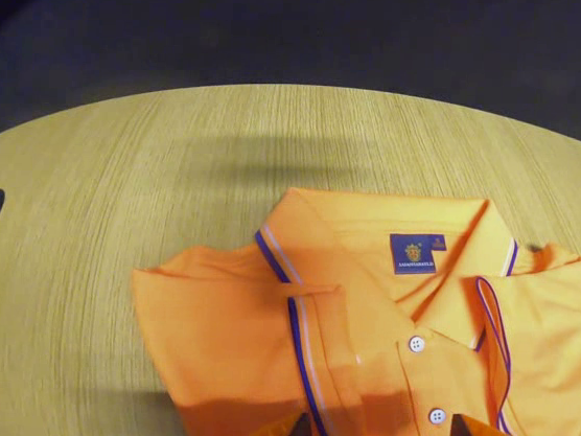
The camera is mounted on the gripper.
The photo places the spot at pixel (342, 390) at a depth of 0.144 metres.
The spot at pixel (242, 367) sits 0.156 metres from the camera.
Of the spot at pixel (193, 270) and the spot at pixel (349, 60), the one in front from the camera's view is the spot at pixel (193, 270).
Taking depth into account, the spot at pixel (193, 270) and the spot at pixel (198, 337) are 0.045 metres apart.
